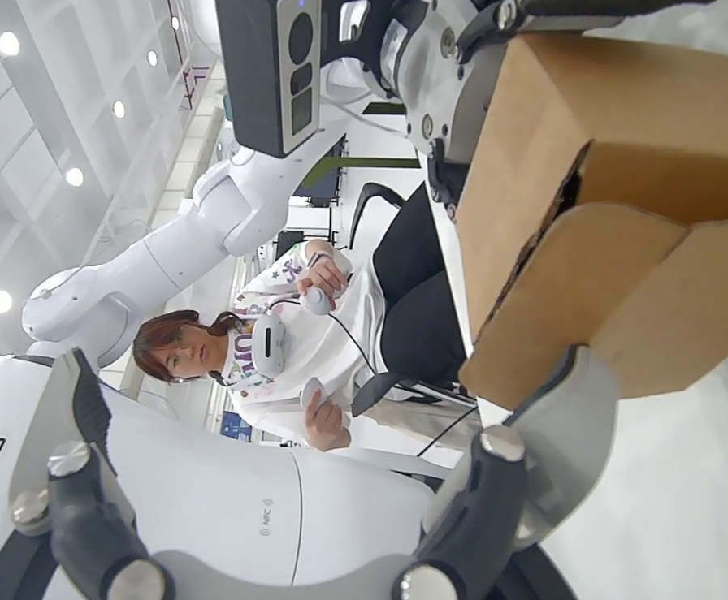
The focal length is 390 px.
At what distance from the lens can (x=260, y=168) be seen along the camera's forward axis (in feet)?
1.426

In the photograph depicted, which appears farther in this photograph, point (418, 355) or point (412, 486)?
point (418, 355)

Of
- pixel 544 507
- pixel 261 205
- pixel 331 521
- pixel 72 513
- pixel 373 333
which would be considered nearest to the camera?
pixel 72 513

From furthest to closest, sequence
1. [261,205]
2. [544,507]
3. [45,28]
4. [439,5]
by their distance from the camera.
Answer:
1. [45,28]
2. [261,205]
3. [439,5]
4. [544,507]

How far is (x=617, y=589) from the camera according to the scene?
191 millimetres

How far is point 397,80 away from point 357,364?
2.553 feet

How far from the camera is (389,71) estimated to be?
0.687 ft

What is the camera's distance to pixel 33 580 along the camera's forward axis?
2.28 inches

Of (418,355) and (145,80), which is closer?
(418,355)

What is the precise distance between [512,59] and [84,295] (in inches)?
20.17

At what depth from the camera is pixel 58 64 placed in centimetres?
378.7

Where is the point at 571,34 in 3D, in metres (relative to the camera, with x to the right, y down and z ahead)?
(0.068, -0.087, 0.133)

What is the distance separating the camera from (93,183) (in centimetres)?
450.7

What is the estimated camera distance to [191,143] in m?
5.861

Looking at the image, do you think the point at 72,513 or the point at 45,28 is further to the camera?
the point at 45,28

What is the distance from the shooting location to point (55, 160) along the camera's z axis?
4.130 metres

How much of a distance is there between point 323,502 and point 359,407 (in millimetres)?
404

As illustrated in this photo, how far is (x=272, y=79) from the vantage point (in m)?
0.155

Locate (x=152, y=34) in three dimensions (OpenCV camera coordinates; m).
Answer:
(-3.069, -3.941, 5.244)

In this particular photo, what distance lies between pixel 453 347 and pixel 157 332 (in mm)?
704

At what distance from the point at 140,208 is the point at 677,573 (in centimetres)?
632.9

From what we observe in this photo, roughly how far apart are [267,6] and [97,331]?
0.480 m

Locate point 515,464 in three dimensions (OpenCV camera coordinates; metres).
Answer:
(0.028, 0.030, 0.073)
